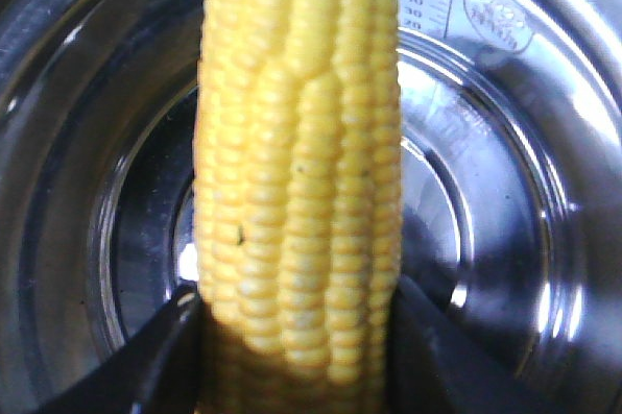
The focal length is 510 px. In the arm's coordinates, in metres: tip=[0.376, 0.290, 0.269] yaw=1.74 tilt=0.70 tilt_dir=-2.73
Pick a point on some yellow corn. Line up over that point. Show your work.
Yellow corn: at (293, 177)
Spot straight below the gripper: (295, 315)
Gap right in the picture ~ 0.009 m
Gap up in the picture ~ 0.021 m
Picture right, in the arm's axes = (cos(yaw), sin(yaw)) = (cos(1.74), sin(1.74)) = (-0.168, 0.986)
Picture up, in the arm's axes = (-sin(yaw), cos(yaw)) = (-0.986, -0.168)
Move = gap right * picture right + gap up * picture up = 0.009 * (-0.168, 0.986) + 0.021 * (-0.986, -0.168) = (-0.022, 0.005) m
Goal = tip + move = (0.376, 0.290) + (-0.022, 0.005) = (0.354, 0.295) m
Distance to move = sqrt((-0.022)**2 + 0.005**2) = 0.023 m
Lined up to begin with (within 0.02 m)? 0.023 >= 0.02, so no
